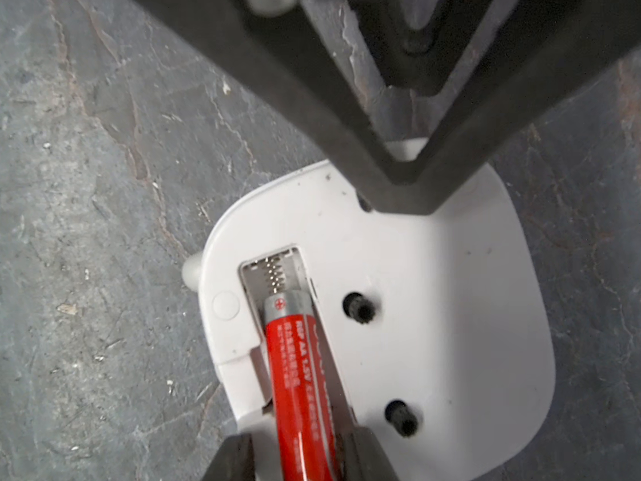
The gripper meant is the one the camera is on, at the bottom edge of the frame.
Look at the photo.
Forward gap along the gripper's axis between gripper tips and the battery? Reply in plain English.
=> 0.7 cm ahead.
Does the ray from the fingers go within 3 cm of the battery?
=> Yep.
